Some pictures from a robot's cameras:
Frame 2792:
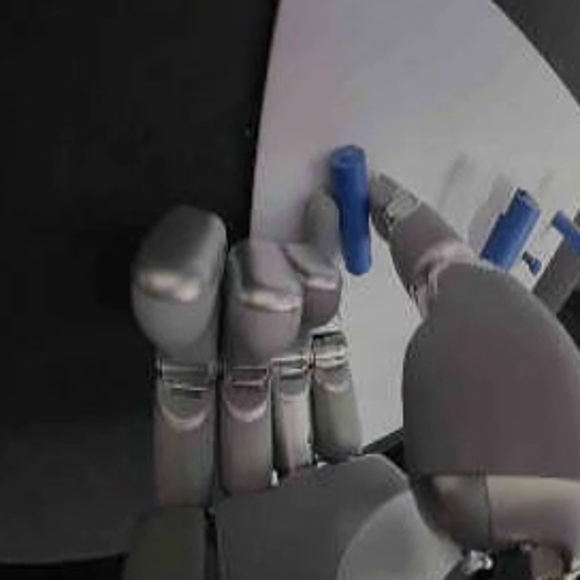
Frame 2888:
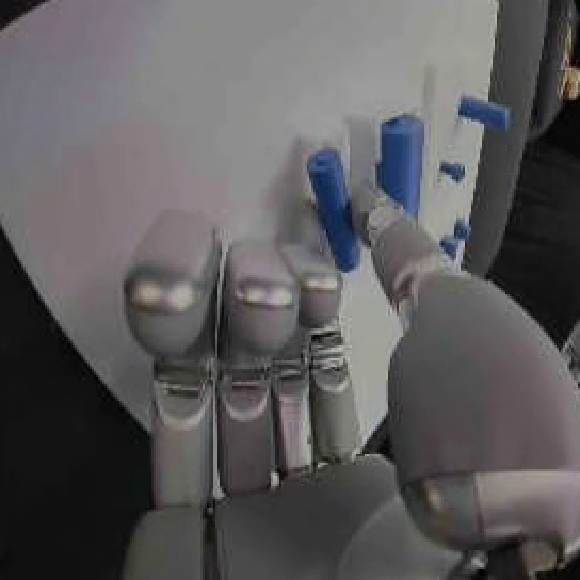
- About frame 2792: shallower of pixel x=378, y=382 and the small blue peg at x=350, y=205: the small blue peg at x=350, y=205
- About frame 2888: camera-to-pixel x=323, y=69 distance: 4 in
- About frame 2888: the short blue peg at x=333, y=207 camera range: 5 in
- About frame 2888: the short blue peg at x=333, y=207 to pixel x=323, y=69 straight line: 2 in
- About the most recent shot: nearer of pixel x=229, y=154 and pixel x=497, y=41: pixel x=229, y=154
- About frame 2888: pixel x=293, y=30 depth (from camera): 4 in
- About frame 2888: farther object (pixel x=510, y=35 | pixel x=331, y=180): pixel x=510, y=35
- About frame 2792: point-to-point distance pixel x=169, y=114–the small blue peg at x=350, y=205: 3 in
